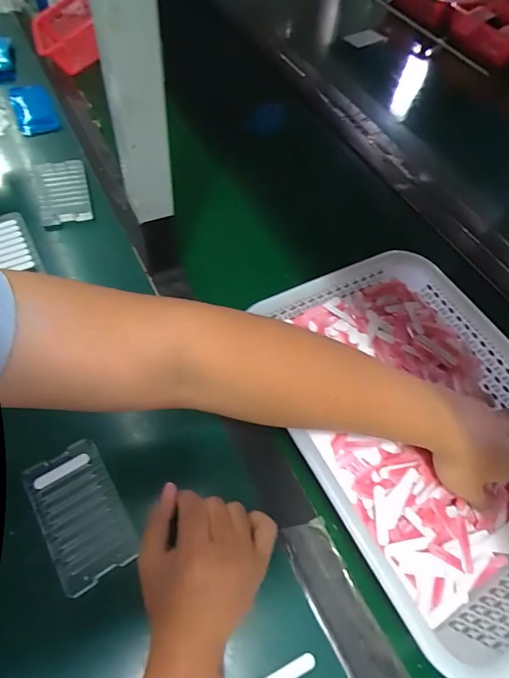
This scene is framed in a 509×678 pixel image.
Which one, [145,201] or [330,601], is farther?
[145,201]

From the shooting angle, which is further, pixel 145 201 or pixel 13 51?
pixel 13 51

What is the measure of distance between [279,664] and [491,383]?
0.350m

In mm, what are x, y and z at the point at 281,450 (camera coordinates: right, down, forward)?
(29, 121, 438)

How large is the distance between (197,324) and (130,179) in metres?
0.230

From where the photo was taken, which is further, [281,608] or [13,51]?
[13,51]

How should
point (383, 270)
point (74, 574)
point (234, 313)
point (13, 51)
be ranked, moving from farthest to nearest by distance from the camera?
point (13, 51) → point (383, 270) → point (74, 574) → point (234, 313)

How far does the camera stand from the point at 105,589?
0.356m

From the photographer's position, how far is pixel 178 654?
0.286m

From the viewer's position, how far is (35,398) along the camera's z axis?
9.56 inches

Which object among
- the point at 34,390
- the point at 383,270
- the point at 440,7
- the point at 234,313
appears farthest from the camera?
the point at 440,7

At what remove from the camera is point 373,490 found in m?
0.380

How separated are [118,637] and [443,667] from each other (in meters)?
0.258

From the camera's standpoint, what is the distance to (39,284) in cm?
24.3

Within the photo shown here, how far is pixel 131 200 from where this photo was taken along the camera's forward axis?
1.419 feet

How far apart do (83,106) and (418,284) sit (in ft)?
2.096

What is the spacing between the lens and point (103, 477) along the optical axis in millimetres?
389

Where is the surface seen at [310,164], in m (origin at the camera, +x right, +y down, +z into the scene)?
(0.106, -0.331, 0.764)

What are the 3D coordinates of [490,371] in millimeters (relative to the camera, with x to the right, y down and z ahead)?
(264, 37, 450)

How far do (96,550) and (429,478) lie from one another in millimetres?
319

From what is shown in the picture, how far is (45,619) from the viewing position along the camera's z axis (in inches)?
13.32

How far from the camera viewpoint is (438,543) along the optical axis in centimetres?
38.5

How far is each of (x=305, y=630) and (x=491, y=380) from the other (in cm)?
31.9
